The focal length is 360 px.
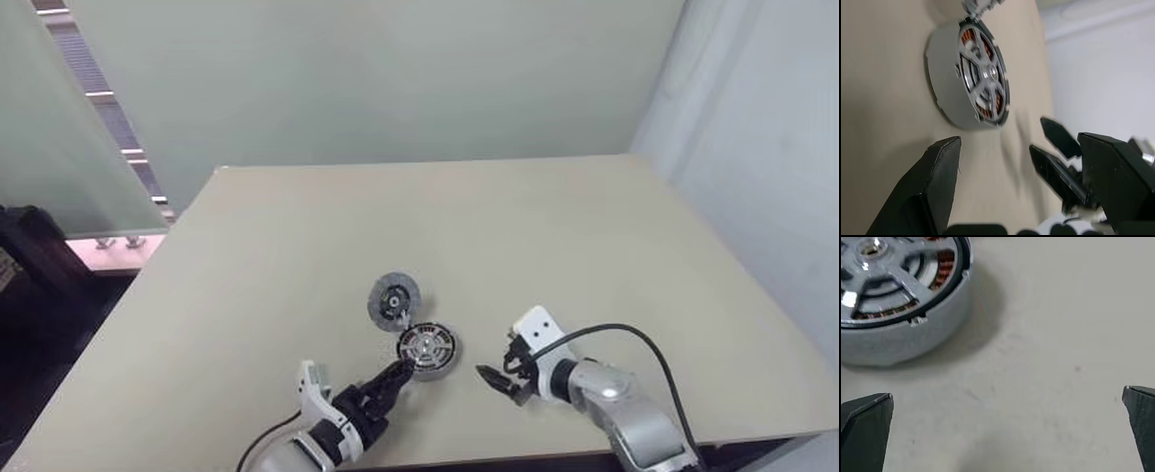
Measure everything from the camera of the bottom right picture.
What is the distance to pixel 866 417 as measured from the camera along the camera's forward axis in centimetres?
7.7

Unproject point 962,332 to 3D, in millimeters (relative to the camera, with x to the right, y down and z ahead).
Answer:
(-18, -11, 175)

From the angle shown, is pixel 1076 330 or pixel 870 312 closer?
pixel 870 312

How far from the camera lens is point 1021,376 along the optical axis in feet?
0.533

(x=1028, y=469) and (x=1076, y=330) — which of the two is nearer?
(x=1028, y=469)

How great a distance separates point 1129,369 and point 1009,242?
3.98 inches

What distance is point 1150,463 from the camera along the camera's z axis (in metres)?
0.089

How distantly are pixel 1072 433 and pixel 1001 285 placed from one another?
0.088 metres

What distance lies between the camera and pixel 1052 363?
0.167m

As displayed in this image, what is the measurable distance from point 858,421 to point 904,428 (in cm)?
7.3

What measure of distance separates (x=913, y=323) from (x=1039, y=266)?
91 mm

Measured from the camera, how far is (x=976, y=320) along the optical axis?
0.180m

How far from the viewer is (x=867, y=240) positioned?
0.171m

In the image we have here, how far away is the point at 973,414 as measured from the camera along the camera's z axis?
15.0 centimetres

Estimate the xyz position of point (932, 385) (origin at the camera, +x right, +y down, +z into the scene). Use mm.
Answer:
(-30, 14, 156)

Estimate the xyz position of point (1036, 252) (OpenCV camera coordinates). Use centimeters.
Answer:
(2.2, -5.9, 20.9)

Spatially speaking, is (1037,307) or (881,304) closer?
(881,304)

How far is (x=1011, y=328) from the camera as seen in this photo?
17.8 centimetres

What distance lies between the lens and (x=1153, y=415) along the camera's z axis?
0.090m

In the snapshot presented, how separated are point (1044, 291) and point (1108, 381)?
0.197 feet

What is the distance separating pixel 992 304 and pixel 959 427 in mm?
71
